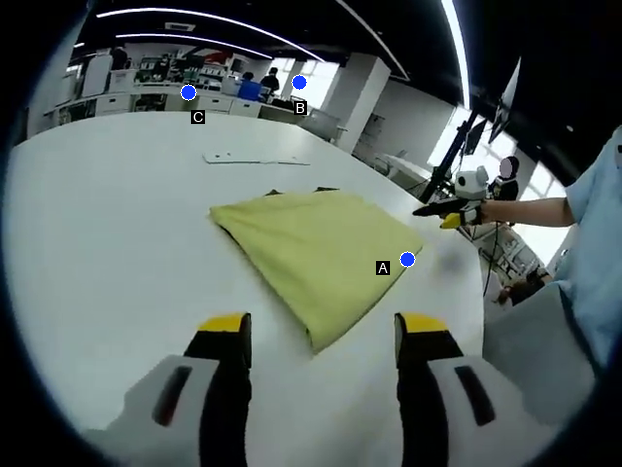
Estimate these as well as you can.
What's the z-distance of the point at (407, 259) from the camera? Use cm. 33.4 centimetres
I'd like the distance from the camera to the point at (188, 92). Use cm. 148.3 centimetres
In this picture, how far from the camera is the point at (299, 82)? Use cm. 507.6 centimetres
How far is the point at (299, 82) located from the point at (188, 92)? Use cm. 473.1 centimetres
